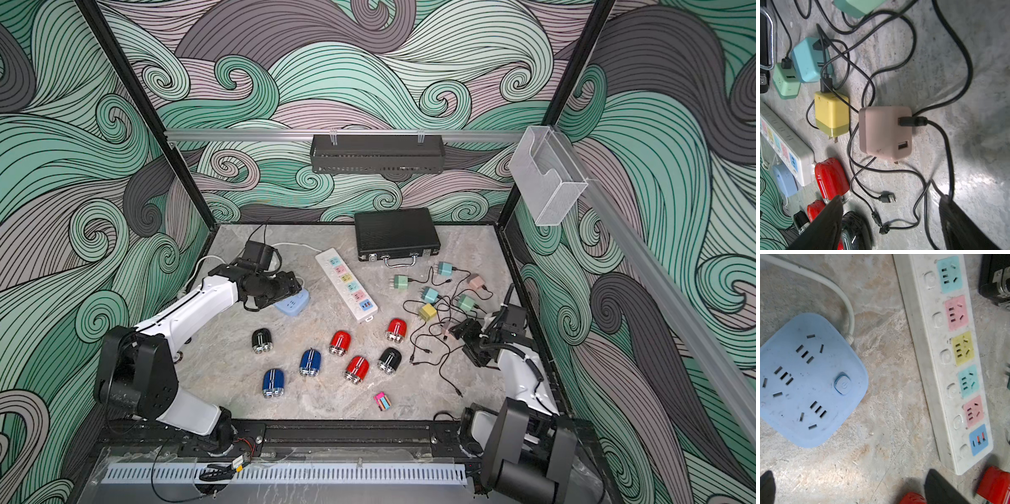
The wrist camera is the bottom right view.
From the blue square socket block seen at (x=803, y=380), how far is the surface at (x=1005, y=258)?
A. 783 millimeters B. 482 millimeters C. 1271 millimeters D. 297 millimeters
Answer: D
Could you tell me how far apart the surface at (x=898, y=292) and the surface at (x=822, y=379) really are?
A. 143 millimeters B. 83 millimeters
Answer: A
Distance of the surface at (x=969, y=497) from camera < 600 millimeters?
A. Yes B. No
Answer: A
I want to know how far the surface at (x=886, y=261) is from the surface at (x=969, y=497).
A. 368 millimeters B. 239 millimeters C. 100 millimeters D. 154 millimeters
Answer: A
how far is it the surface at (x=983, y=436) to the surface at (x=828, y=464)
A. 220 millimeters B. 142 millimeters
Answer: A
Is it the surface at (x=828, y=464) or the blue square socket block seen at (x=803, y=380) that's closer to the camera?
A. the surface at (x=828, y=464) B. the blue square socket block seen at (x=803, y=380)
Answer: B
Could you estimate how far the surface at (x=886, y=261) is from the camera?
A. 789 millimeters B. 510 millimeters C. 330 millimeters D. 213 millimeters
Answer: D
